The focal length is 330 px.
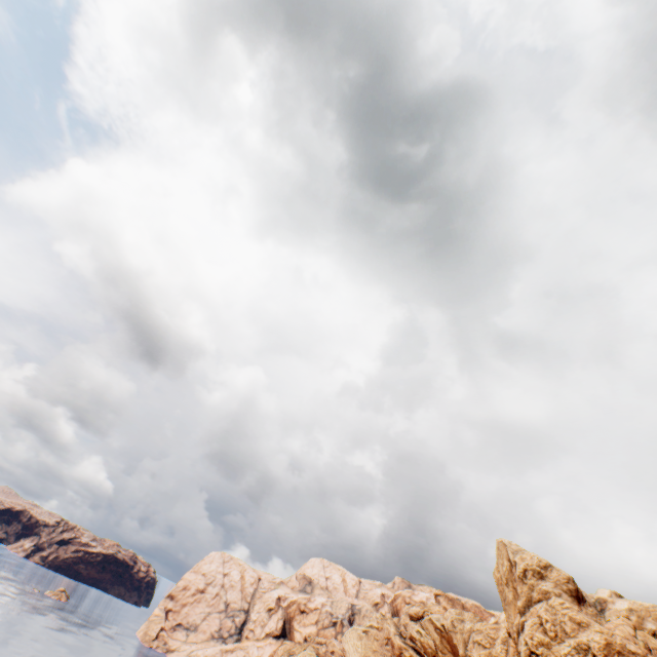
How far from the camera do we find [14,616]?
2729 inches

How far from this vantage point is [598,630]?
149ft

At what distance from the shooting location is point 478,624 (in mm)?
66875

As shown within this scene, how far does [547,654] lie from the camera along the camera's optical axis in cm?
4447

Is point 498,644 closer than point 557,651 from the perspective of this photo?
No

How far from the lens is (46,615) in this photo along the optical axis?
78.5 meters

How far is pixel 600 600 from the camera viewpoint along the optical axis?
181 feet

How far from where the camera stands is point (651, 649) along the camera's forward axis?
151 feet

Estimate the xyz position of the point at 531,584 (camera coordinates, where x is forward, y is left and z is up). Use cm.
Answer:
(5441, -3358, -4242)

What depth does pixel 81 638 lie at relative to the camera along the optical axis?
247 feet

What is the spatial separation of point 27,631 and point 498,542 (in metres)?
95.0

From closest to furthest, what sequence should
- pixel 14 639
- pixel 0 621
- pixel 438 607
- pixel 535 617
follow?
pixel 535 617 < pixel 14 639 < pixel 0 621 < pixel 438 607

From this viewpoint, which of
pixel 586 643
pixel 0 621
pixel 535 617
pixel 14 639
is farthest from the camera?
pixel 0 621

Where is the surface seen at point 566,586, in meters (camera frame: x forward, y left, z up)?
(53.84, -38.95, -42.32)

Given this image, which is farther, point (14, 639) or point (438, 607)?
point (438, 607)

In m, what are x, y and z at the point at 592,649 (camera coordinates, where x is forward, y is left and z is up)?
(41.81, -33.65, -40.83)

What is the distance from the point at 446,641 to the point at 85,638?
82.3 metres

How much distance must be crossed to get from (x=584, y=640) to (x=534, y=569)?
37.7 ft

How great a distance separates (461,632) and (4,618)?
9309cm

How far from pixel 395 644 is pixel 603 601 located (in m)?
49.6

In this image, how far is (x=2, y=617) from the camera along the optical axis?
66.1m

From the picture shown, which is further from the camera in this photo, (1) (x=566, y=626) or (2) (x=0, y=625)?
(2) (x=0, y=625)

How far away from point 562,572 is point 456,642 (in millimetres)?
29714
